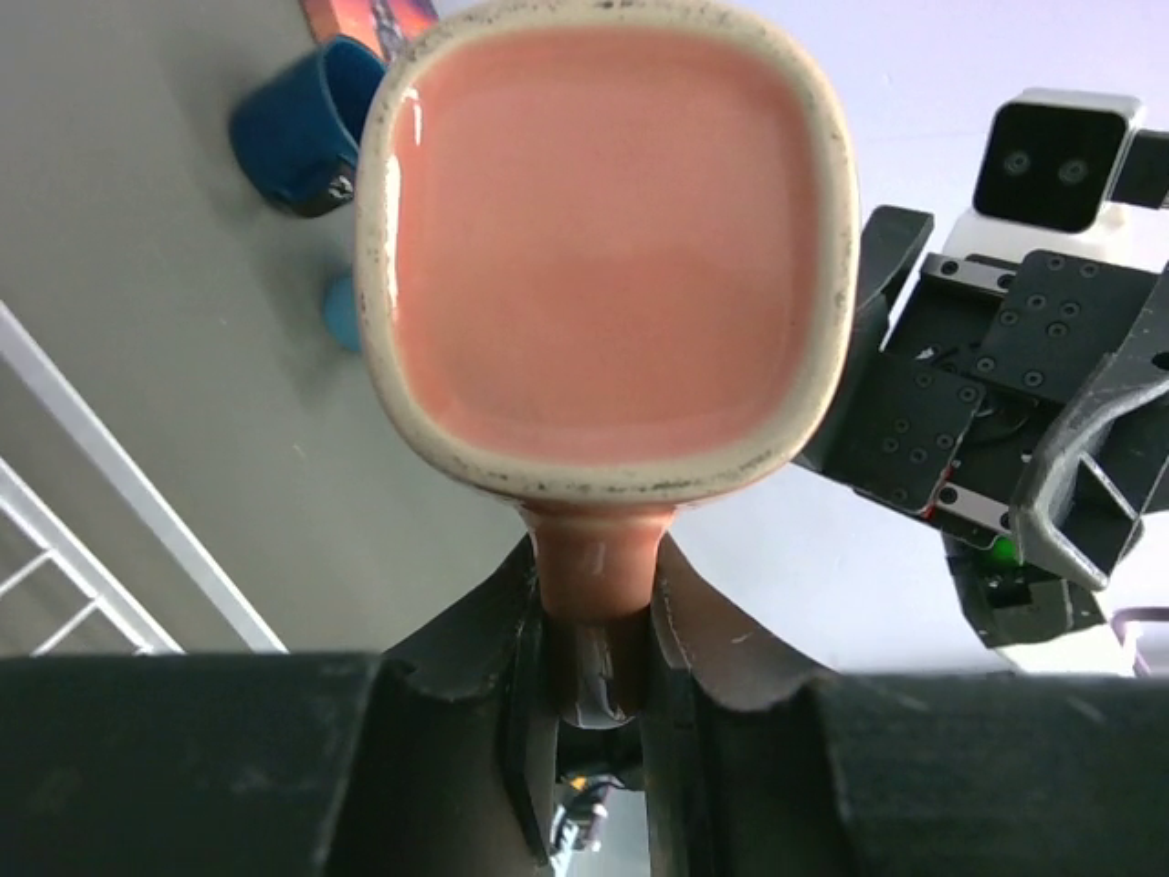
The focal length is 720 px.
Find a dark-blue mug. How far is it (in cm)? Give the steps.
Location: (294, 128)
Endpoints: (279, 204), (320, 47)
Apparent span = √((320 - 279)² + (204 - 47)²) = 162 px
Physical span ≈ 9.7 cm
Distance = focal length · physical span / apparent span = 720 · 9.7 / 162 = 43.1 cm
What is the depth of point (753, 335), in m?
0.070
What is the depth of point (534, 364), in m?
0.071
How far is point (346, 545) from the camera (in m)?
0.456
